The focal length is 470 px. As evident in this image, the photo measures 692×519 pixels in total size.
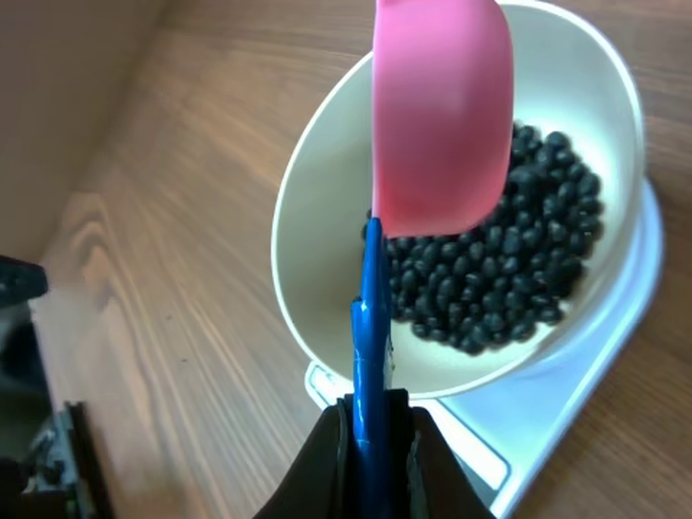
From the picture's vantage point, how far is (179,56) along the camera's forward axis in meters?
0.676

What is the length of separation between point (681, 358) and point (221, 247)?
1.267 ft

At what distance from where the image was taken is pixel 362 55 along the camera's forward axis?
0.400m

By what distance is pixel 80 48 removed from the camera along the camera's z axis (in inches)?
29.68

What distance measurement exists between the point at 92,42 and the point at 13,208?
30.5 cm

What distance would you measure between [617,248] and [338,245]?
0.153 metres

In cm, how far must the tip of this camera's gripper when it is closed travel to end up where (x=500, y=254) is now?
13.6

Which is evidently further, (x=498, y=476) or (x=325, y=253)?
(x=325, y=253)

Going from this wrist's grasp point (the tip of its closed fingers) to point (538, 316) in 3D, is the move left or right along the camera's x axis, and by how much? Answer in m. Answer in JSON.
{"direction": "right", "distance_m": 0.077}

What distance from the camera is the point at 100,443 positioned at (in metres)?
0.527

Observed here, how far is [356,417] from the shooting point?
0.082m

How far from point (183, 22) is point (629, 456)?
763 millimetres

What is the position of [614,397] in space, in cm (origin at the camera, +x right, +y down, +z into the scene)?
(12.5, 6.4, 20.7)

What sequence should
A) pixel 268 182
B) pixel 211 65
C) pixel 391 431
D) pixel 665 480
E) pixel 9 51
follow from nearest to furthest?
pixel 391 431 → pixel 665 480 → pixel 268 182 → pixel 211 65 → pixel 9 51

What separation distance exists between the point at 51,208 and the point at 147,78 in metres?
0.300

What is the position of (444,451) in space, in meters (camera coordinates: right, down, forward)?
(0.016, 0.030, 0.072)

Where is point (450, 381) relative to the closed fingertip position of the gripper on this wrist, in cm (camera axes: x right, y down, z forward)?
(3.5, 1.3, 8.7)

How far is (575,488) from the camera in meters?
0.208

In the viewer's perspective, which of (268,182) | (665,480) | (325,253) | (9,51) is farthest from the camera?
(9,51)

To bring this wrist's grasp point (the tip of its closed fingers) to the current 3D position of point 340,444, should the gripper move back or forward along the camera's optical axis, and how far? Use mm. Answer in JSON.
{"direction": "back", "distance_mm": 19}

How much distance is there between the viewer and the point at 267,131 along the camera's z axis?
46.8cm

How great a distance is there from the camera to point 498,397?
0.723 feet

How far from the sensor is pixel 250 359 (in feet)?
1.285

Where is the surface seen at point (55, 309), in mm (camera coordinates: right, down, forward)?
(-435, 75, 732)

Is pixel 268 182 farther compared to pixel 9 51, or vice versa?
pixel 9 51

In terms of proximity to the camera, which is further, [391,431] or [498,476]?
[498,476]

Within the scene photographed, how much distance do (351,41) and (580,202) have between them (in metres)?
0.297
